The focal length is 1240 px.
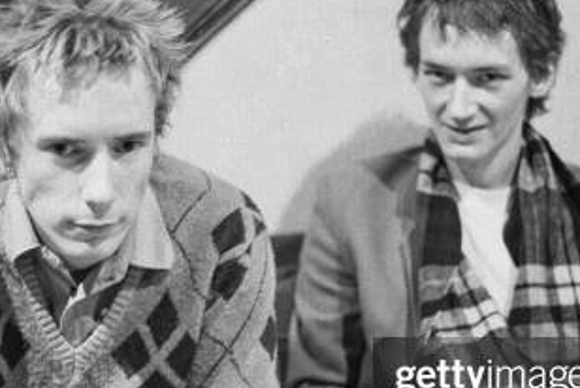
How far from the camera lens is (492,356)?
4.76ft

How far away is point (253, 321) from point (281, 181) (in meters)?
0.27

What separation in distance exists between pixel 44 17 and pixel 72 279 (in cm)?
28

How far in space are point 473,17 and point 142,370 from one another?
1.85 ft

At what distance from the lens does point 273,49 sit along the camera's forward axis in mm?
1568

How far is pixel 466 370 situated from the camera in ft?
4.70

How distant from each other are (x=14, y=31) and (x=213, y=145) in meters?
0.35

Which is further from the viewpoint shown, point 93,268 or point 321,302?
point 321,302

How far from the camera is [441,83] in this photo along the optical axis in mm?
1505

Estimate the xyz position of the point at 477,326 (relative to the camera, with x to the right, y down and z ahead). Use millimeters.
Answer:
(224, 158, 1481)

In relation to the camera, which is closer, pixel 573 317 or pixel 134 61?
pixel 134 61

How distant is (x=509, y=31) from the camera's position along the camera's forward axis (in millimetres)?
1480

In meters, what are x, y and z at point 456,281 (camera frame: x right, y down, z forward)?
(0.20, 0.11, 1.52)

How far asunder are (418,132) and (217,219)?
35 centimetres

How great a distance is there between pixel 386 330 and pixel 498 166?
0.25 m

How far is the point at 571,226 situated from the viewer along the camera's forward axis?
5.17ft

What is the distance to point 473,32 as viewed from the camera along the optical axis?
1.48m

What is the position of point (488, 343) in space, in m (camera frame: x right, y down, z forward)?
(0.23, 0.18, 1.47)

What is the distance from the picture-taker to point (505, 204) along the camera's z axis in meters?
1.58

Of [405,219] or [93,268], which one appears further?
[405,219]

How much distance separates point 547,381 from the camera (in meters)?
1.41
